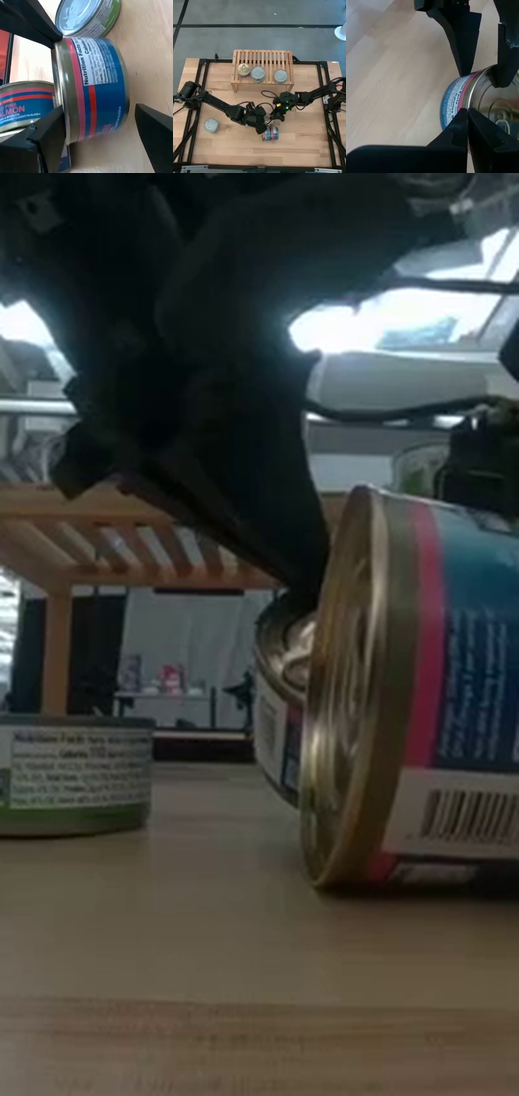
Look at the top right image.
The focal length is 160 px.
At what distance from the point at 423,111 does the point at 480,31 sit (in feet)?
0.485

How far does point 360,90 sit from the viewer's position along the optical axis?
21.4 centimetres

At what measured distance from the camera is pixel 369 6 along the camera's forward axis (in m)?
0.271

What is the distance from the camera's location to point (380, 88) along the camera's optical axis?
21.3cm

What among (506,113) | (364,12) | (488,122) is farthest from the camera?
(364,12)

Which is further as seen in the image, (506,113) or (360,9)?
(360,9)

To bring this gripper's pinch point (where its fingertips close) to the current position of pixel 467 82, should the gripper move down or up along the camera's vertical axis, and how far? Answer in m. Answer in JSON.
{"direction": "up", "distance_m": 0.023}

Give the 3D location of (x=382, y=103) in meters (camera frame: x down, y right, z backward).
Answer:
(0.022, -0.063, -0.205)

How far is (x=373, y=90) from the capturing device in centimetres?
21.3

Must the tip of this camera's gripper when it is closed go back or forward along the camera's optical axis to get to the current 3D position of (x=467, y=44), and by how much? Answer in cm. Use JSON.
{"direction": "forward", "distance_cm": 5.6}

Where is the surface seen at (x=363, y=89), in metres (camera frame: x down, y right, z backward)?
(0.004, -0.090, -0.215)

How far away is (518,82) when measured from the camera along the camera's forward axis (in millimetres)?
130

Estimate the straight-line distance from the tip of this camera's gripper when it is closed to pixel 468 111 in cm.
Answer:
1.2

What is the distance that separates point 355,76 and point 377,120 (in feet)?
0.237

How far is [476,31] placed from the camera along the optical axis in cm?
16.8

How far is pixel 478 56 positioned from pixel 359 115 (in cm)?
17.5

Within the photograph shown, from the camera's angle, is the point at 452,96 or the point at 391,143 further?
the point at 391,143

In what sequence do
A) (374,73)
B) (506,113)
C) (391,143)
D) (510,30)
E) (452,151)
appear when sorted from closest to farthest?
(452,151), (510,30), (506,113), (391,143), (374,73)

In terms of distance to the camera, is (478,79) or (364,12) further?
(364,12)

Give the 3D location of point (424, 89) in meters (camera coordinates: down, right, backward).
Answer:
(0.004, -0.010, -0.206)

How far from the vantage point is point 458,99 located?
12.6 centimetres

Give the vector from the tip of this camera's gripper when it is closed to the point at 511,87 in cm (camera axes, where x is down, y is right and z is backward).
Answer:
(-1.9, 4.8, -2.2)

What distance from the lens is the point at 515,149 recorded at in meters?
0.053

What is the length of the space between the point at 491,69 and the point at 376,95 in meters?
0.150

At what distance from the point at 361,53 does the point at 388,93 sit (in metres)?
0.080

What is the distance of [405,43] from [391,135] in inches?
5.16

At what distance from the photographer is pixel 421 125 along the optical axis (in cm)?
18.9
